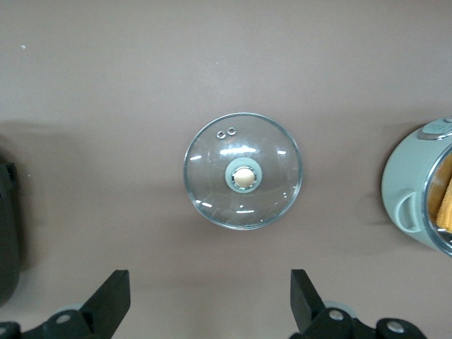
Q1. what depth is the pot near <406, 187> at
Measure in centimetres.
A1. approx. 46.7cm

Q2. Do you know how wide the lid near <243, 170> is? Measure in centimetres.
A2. approx. 23.7cm

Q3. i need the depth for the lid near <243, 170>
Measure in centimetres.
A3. approx. 53.5cm

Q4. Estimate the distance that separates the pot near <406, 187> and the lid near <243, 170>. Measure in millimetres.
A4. approx. 287mm

